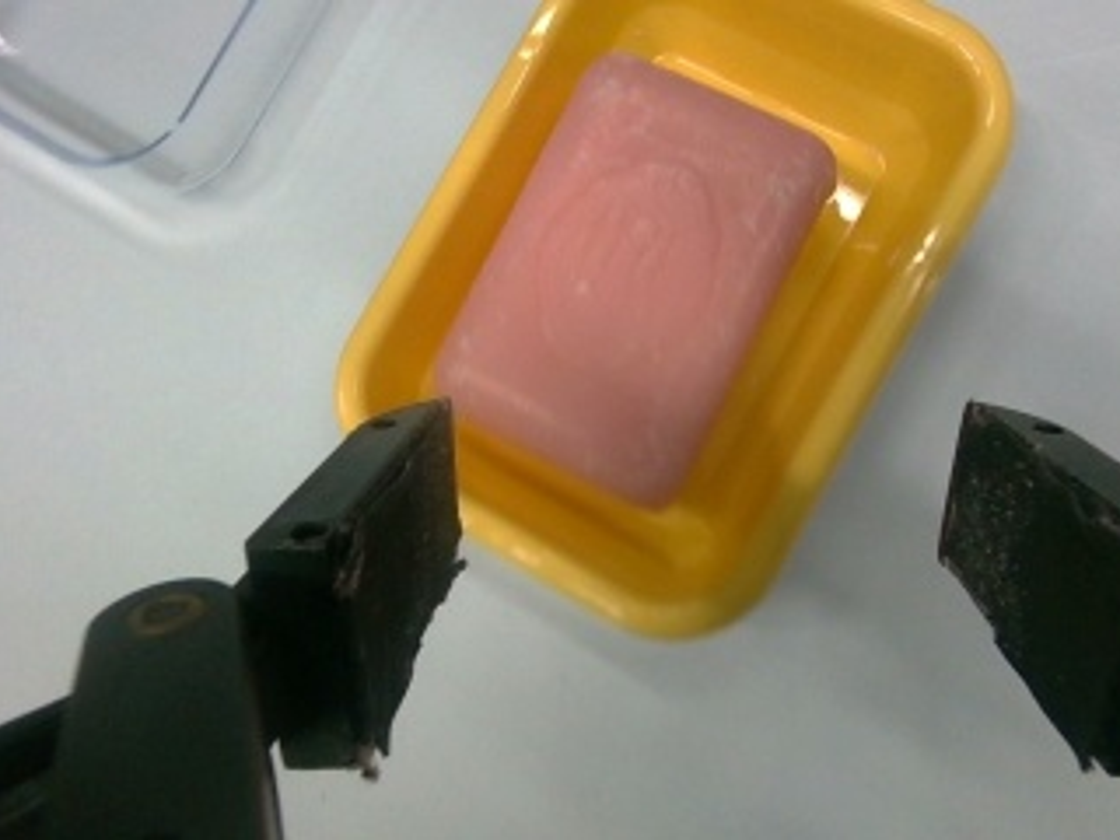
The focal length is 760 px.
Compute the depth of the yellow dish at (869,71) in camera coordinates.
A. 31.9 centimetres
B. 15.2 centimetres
B.
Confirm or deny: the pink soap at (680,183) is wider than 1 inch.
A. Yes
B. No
A.
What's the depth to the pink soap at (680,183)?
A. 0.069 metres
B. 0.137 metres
B.
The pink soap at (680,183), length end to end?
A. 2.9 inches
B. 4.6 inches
A.
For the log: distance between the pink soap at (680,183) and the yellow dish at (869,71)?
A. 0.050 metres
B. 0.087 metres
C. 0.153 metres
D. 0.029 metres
A.
